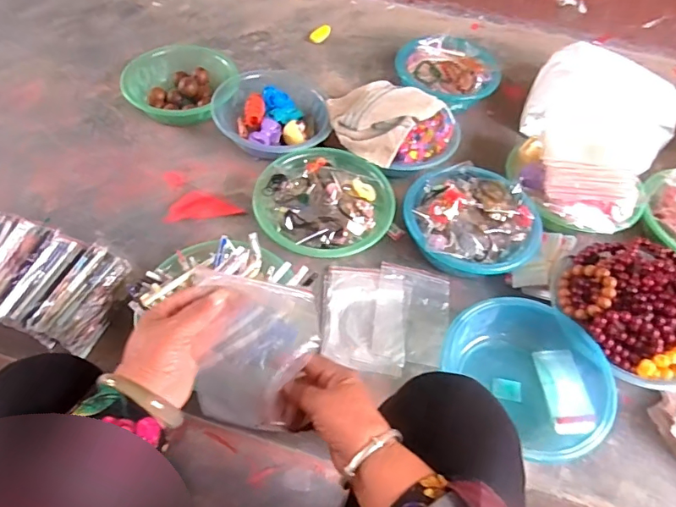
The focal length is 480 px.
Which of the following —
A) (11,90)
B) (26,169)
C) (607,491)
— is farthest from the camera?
(11,90)

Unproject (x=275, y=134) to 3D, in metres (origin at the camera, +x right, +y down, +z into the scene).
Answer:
(-0.125, -0.236, 0.940)

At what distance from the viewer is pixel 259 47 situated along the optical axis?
1.186m

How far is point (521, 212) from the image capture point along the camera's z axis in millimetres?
835

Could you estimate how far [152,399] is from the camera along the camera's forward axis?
37.3 centimetres

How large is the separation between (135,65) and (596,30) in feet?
3.860

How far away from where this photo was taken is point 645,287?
0.714 meters

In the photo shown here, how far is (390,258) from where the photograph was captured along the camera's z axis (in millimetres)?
862

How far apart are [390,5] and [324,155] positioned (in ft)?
2.340

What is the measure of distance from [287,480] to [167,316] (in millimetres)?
514

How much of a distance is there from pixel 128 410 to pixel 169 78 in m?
0.870

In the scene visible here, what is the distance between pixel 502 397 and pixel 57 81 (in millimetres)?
1082

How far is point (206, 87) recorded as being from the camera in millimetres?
1010

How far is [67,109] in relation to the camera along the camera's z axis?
0.981 m

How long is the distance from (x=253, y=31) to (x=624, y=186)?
92.7cm

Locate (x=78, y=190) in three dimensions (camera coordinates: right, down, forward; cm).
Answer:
(-48.4, -11.7, 86.0)

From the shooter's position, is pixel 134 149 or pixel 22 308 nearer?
pixel 22 308

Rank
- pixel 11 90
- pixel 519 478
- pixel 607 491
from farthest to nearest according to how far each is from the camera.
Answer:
pixel 11 90 > pixel 607 491 > pixel 519 478

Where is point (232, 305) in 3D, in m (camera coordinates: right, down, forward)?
(-0.098, 0.048, 0.435)

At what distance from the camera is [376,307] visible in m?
0.781

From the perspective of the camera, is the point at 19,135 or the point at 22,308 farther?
the point at 19,135

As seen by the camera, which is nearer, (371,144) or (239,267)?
(239,267)

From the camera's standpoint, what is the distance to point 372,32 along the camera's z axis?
1250 mm
